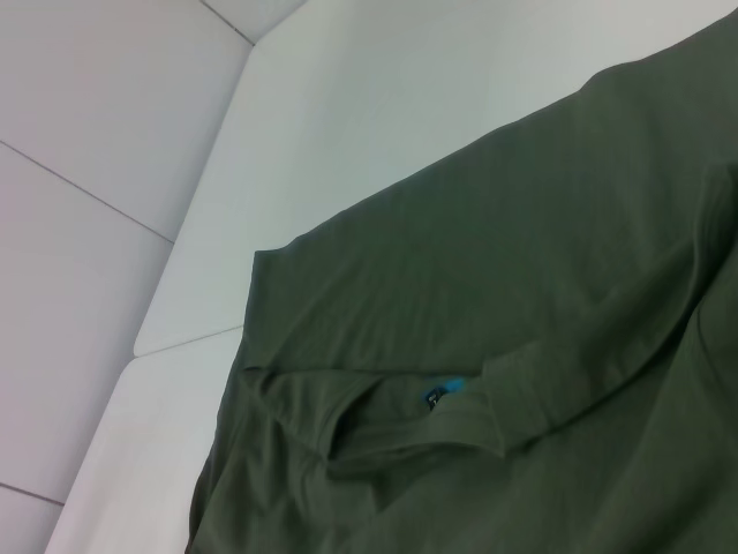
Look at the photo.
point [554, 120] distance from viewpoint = 519 mm
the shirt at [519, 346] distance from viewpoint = 432 mm
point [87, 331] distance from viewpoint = 936 mm
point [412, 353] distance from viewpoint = 502 mm
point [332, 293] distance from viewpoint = 621 mm
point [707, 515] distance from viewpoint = 307 mm
